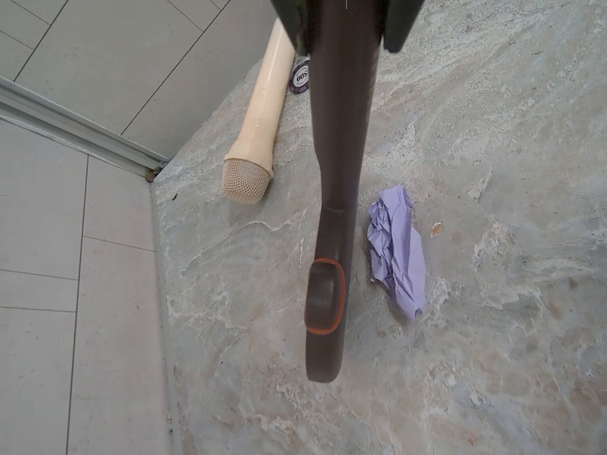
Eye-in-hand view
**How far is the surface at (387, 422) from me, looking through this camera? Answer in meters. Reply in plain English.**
It's about 0.211 metres away.

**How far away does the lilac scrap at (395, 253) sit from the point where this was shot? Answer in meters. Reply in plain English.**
Around 0.218 metres.

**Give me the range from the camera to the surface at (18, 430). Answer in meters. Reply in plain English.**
That's 0.308 metres.

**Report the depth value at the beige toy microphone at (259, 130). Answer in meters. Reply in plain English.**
I'd estimate 0.344 metres.

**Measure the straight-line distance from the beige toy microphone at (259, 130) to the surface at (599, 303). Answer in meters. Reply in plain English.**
It's about 0.311 metres.

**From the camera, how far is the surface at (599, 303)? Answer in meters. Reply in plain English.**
Depth: 0.151 metres.

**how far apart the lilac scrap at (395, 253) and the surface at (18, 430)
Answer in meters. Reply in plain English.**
Close to 0.330 metres.

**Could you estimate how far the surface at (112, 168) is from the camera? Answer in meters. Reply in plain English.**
Somewhere near 0.544 metres.

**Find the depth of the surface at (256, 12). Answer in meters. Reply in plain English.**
I'd say 0.468 metres.

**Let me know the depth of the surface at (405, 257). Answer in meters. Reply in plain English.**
Around 0.213 metres.

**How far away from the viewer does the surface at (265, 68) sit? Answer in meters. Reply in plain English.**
0.365 metres.

